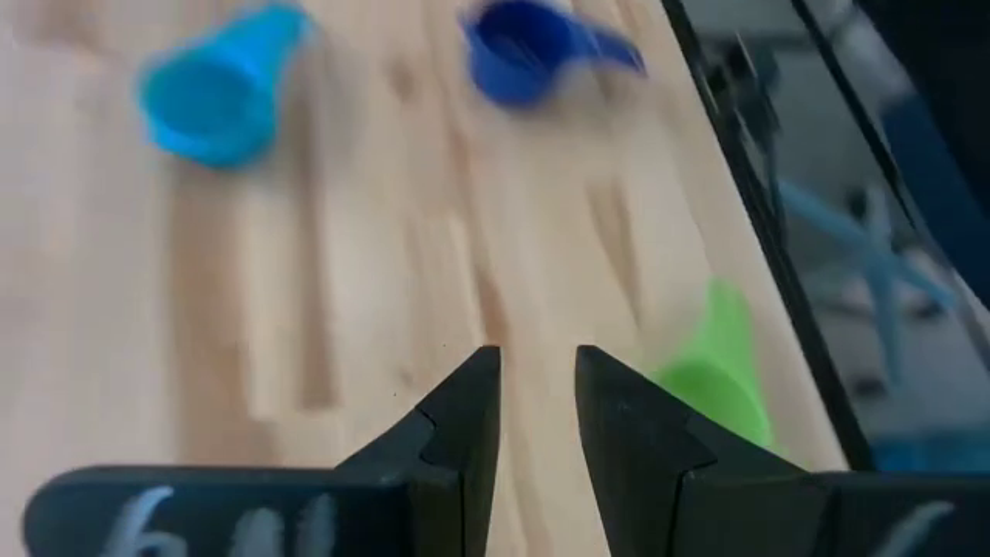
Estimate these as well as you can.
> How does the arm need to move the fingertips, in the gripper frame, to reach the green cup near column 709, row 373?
It's 10.8 centimetres to the right, 8.8 centimetres down and 15.0 centimetres forward.
